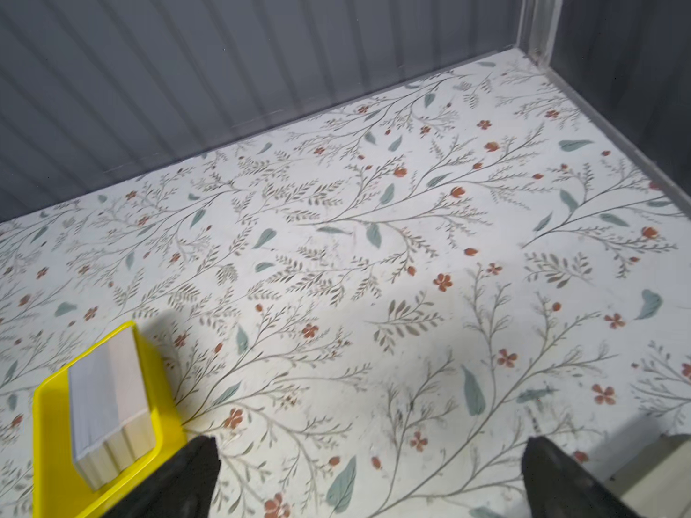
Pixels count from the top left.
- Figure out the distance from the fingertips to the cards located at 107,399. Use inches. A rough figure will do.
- 10in.
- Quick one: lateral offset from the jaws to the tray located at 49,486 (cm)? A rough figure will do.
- Left: 24cm.
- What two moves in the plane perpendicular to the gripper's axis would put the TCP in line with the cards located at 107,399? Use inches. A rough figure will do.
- Left: 8in; down: 4in.
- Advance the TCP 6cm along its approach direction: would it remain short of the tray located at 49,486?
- Yes.
